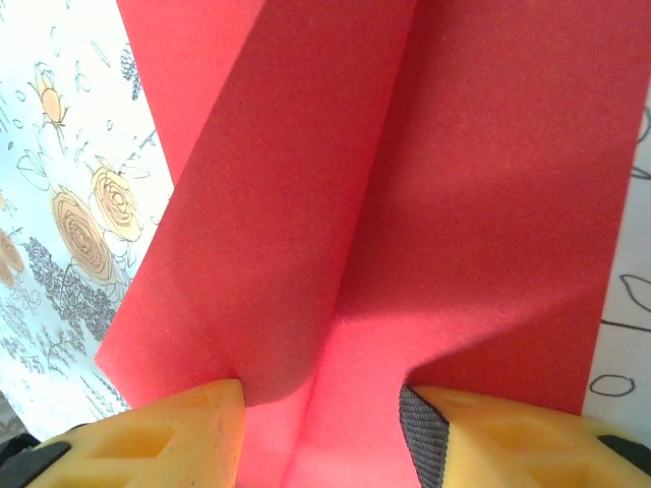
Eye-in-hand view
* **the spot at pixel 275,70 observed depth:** 6.6 cm.
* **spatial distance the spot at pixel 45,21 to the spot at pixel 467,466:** 14.9 cm.
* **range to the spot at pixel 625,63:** 4.7 cm.
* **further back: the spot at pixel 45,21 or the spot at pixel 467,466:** The spot at pixel 45,21.
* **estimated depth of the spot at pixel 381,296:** 8.1 cm.
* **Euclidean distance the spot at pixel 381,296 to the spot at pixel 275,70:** 4.7 cm.
